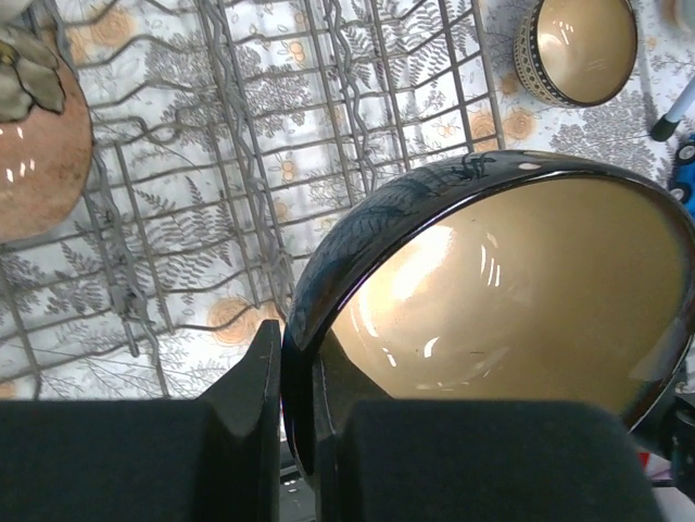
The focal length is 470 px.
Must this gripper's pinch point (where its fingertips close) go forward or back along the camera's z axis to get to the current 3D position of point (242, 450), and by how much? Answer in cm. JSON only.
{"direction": "back", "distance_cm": 10.4}

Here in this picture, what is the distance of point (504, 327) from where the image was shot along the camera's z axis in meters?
0.18

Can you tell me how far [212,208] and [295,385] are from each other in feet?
0.93

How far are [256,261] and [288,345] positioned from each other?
0.897ft

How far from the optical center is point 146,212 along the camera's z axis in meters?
0.34

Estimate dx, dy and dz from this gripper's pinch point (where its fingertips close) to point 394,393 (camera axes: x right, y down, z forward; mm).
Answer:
(32, 27, 22)

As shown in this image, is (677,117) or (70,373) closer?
(70,373)

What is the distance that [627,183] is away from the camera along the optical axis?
11.7 centimetres

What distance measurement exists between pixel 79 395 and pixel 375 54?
36.6cm

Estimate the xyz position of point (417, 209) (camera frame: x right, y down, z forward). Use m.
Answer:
(0.015, -0.011, 0.104)

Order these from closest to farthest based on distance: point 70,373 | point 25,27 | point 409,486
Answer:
point 409,486, point 25,27, point 70,373

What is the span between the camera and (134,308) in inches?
13.59

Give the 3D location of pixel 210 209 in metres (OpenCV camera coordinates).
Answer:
(-0.109, -0.041, 0.362)

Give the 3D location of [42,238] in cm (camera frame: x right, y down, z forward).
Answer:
(-22.0, -1.6, 31.8)

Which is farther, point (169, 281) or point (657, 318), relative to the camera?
point (169, 281)

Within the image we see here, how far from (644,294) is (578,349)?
0.03 m

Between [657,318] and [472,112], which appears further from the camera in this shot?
[472,112]

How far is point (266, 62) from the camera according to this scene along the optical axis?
371mm

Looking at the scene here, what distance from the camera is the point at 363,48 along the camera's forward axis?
1.315 feet

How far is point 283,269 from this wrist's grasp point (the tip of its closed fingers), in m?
0.24

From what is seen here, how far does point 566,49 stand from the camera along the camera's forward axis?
45.8 centimetres

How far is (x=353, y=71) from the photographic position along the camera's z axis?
15.71 inches

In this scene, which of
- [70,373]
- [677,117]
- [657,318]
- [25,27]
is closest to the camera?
[657,318]

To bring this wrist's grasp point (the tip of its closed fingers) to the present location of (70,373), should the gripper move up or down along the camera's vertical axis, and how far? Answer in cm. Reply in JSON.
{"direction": "down", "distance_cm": 6.4}

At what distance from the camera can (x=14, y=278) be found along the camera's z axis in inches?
12.34

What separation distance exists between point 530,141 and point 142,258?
377 mm

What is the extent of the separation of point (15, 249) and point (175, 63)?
18.0 cm
